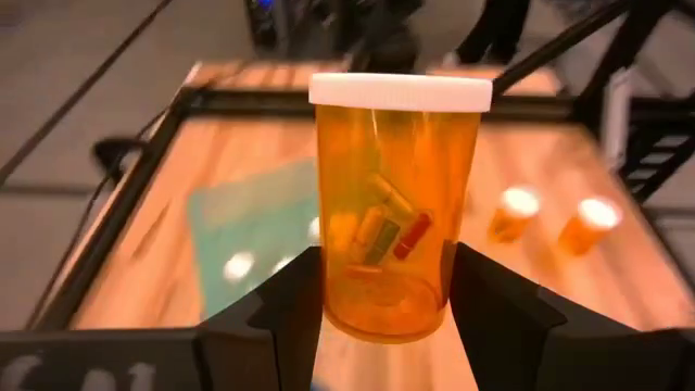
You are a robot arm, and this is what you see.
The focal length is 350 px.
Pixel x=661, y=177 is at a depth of 0.706 m.
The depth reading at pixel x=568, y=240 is 0.455 m.
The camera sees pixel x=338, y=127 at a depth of 0.079 m.
